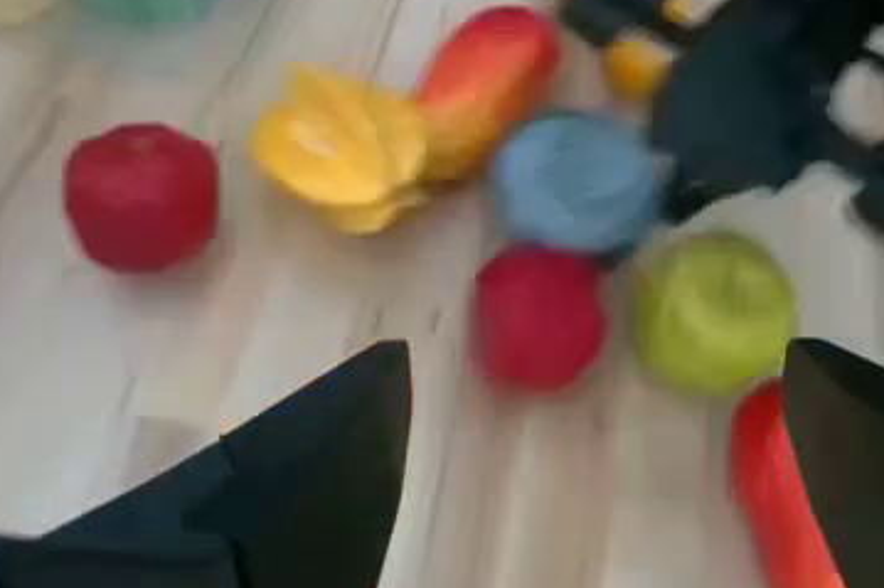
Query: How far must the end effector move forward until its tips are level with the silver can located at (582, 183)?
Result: Approximately 252 mm
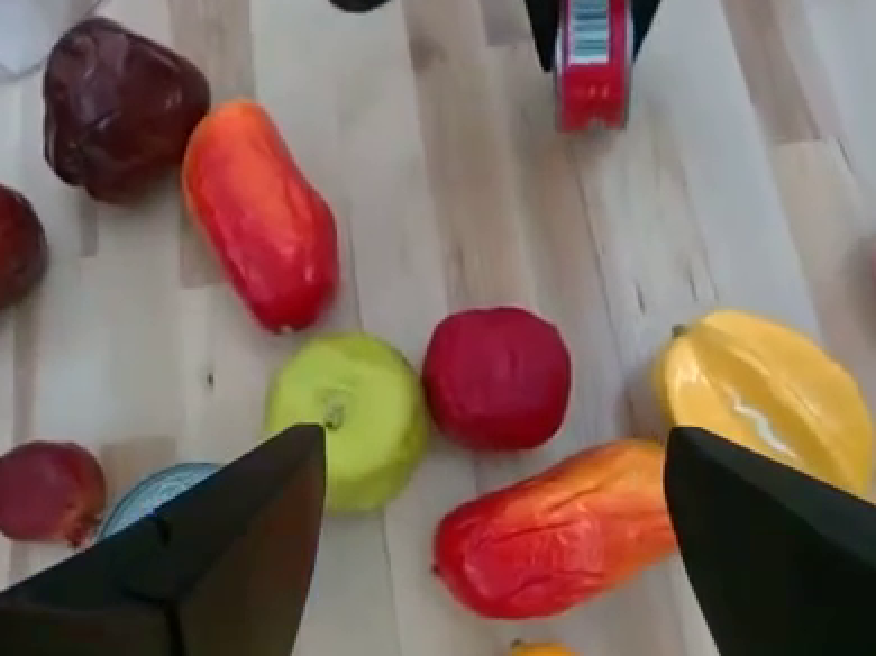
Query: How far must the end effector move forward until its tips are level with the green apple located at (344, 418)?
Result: Approximately 162 mm
